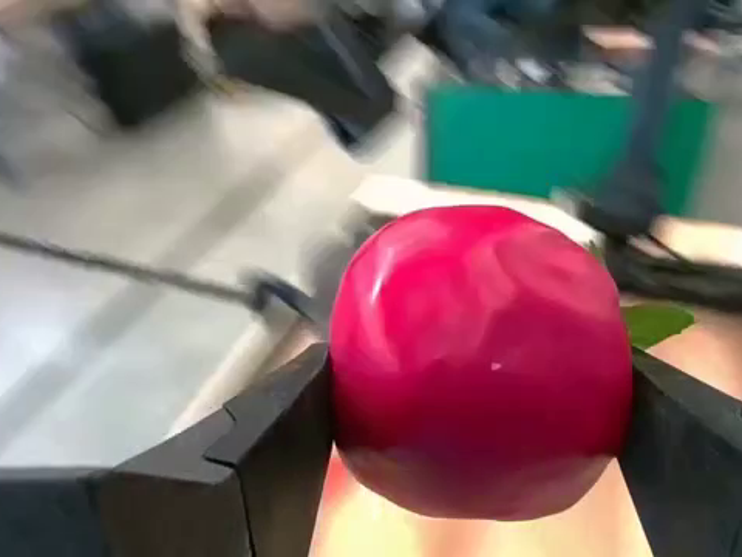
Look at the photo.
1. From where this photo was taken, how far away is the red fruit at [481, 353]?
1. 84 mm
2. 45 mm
1
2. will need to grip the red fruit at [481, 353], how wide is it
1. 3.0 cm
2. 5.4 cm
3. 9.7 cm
2
